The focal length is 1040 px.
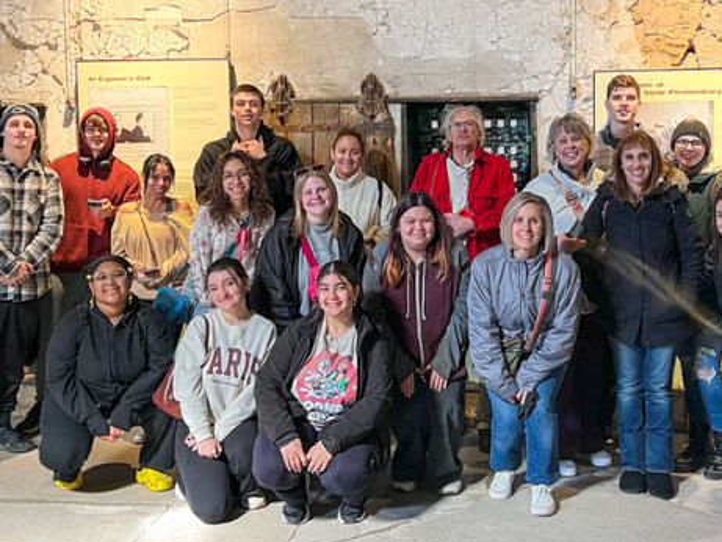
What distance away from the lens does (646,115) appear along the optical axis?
6003 mm

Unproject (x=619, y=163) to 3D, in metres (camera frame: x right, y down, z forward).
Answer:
(1.20, -0.50, 4.75)

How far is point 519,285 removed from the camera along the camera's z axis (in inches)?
180

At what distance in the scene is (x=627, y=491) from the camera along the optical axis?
4.76 meters

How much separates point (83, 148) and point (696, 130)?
11.1 feet

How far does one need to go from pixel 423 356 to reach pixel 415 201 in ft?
2.37

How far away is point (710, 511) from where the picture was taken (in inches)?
176

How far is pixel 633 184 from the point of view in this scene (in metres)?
4.73

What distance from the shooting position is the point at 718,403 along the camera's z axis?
16.1 feet

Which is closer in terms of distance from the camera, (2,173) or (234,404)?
(234,404)

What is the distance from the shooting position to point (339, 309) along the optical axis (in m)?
4.45

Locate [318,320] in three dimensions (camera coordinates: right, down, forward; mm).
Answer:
(-185, 217, 4553)

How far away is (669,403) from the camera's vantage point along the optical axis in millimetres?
4710

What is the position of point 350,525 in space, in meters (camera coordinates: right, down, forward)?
(-0.05, 1.09, 4.43)

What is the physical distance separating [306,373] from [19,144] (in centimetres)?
223

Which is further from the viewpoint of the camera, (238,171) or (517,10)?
(517,10)

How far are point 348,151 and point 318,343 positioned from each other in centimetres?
119

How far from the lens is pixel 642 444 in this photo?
15.8 feet

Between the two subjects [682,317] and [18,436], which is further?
[18,436]

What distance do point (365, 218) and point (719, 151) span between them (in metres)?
2.19

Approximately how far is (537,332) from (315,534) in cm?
132
